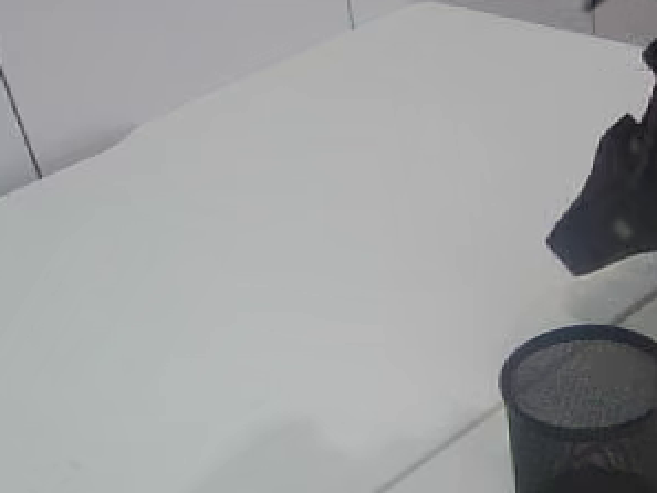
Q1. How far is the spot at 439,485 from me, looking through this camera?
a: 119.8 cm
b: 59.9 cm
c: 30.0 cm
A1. b: 59.9 cm

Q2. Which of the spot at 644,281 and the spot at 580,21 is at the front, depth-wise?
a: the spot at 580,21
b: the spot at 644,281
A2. b: the spot at 644,281

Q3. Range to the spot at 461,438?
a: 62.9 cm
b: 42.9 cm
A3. a: 62.9 cm

